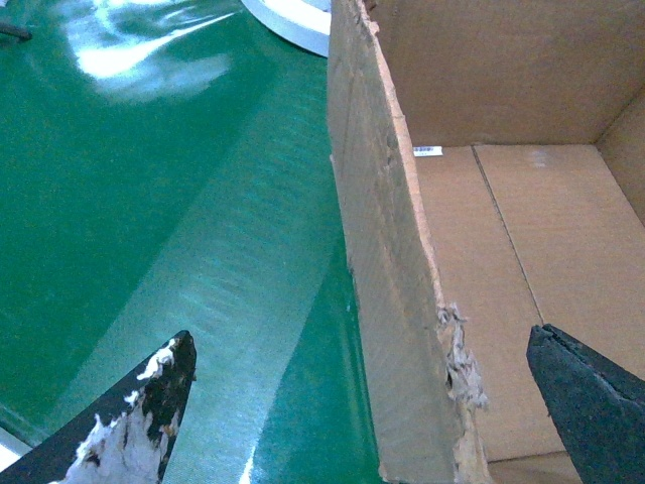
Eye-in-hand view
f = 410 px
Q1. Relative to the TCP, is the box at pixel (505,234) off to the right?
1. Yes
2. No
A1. 1. Yes

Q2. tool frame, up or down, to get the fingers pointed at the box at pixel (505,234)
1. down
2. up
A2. 1. down

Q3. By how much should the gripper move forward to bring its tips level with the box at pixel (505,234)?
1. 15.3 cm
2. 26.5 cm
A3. 2. 26.5 cm

